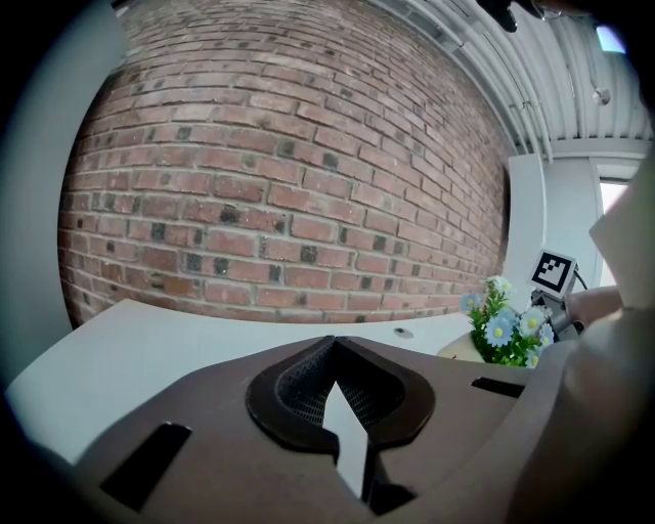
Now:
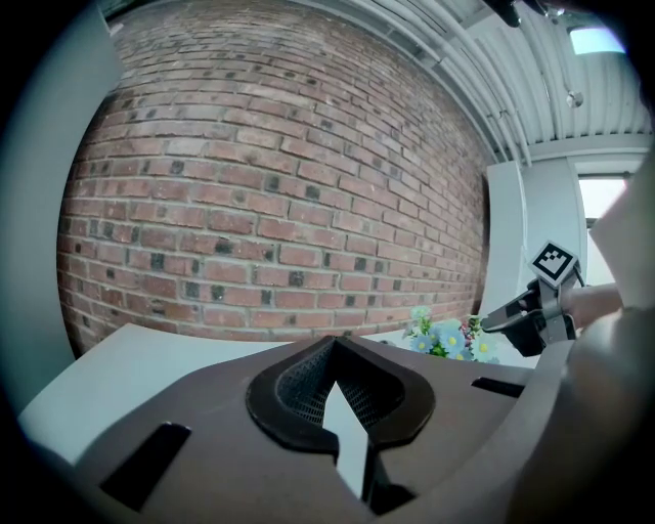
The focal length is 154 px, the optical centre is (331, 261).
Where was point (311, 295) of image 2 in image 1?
[324, 273]
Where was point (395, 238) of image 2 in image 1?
[417, 219]
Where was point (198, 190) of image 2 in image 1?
[204, 155]
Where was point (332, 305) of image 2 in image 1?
[346, 286]
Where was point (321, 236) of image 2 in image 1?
[338, 209]
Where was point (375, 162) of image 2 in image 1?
[397, 135]
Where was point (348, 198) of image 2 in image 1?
[369, 169]
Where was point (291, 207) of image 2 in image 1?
[306, 174]
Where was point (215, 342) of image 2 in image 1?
[216, 320]
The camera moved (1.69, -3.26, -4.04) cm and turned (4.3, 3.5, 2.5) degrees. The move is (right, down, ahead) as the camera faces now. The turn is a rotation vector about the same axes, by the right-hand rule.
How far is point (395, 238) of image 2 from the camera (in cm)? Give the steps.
In image 1: (417, 219)
Lens distortion: too large to triangulate
Depth ≈ 52.4 cm
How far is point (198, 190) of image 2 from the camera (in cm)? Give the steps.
In image 1: (204, 155)
Lens distortion: too large to triangulate
Depth ≈ 28.3 cm
